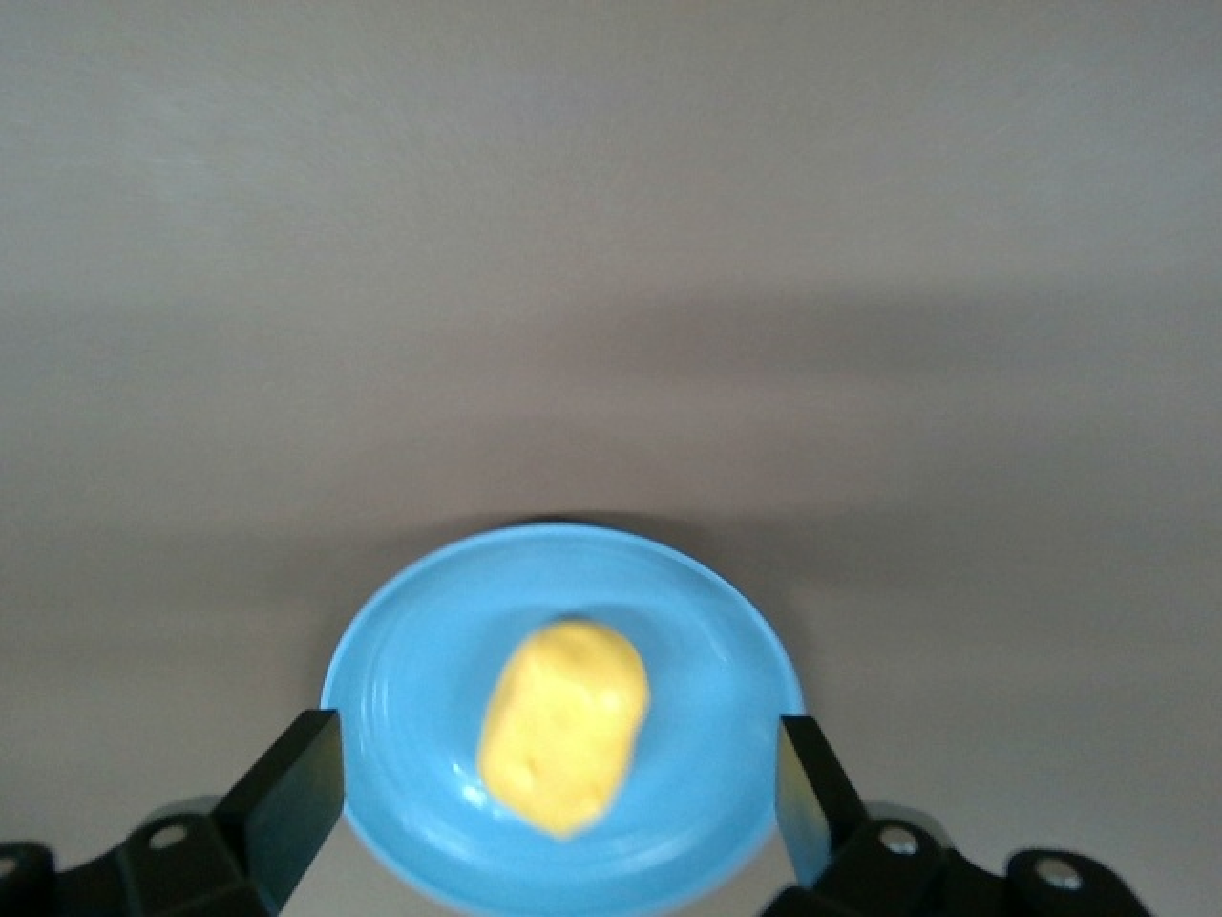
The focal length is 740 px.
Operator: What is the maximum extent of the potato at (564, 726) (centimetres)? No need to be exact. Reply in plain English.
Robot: Based on the photo, the length of the potato at (564, 726) is estimated at 8 centimetres.
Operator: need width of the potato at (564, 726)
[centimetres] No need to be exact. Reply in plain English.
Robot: A grasp on the potato at (564, 726) requires a jaw opening of about 6 centimetres.
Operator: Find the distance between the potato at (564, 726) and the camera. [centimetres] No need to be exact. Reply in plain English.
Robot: The range from the camera to the potato at (564, 726) is 26 centimetres.
